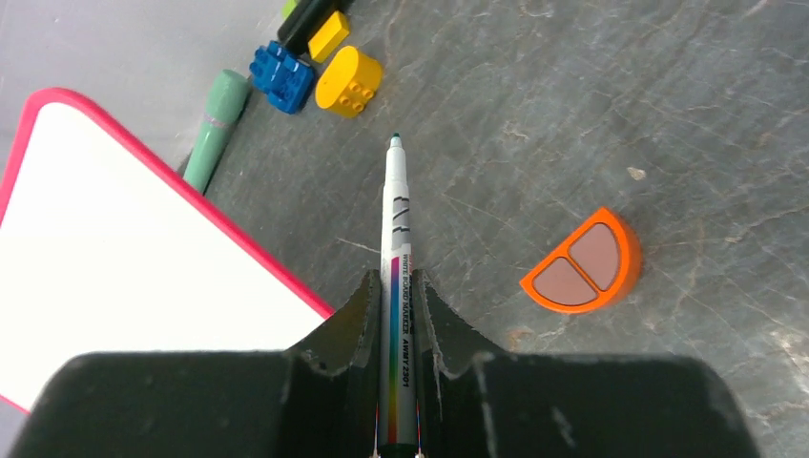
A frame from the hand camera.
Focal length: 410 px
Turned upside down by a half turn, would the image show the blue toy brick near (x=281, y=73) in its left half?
No
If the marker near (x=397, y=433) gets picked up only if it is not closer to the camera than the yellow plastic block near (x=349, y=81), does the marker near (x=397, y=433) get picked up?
No
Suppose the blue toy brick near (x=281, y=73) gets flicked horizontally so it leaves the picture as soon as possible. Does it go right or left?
Left
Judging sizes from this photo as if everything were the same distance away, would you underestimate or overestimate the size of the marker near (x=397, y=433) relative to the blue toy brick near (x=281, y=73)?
Overestimate
